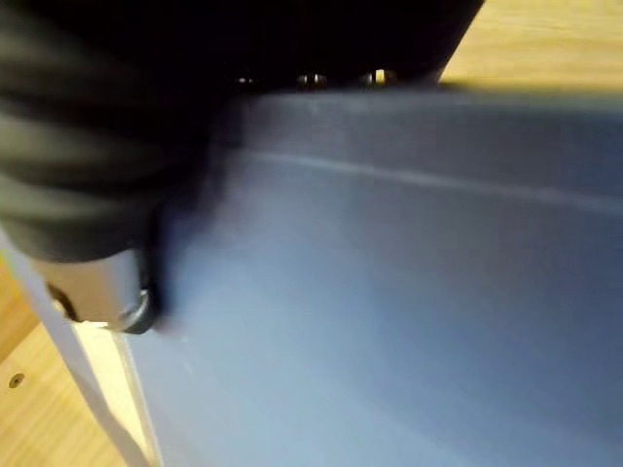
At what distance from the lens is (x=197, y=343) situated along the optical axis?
0.371 feet

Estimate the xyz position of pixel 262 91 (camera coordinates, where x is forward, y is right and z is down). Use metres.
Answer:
(0.062, -0.009, -0.032)

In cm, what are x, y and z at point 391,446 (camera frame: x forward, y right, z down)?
(8.2, 2.5, 5.6)

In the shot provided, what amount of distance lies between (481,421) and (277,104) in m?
0.081

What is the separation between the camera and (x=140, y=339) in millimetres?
138

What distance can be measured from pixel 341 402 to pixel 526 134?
0.076 metres

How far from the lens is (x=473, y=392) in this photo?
0.062m

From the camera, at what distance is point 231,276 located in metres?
0.090

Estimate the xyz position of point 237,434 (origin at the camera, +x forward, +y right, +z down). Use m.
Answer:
(0.129, -0.029, 0.083)

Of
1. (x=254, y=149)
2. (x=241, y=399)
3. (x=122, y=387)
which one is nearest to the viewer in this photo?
(x=254, y=149)

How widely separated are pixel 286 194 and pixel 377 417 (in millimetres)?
64

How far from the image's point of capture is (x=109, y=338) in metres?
0.154

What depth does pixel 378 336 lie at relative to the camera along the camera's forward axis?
0.228 feet

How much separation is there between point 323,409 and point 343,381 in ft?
0.053

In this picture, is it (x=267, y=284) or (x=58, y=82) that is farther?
(x=267, y=284)

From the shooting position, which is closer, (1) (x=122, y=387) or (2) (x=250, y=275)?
(2) (x=250, y=275)

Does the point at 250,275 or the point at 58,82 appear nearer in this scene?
the point at 58,82

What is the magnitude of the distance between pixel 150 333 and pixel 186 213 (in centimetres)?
6.9

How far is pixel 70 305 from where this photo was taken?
0.108 meters

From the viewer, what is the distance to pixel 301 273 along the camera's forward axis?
0.076 metres

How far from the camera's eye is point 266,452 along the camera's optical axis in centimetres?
12.5

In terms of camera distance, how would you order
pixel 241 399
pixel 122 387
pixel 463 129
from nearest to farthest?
pixel 463 129
pixel 241 399
pixel 122 387
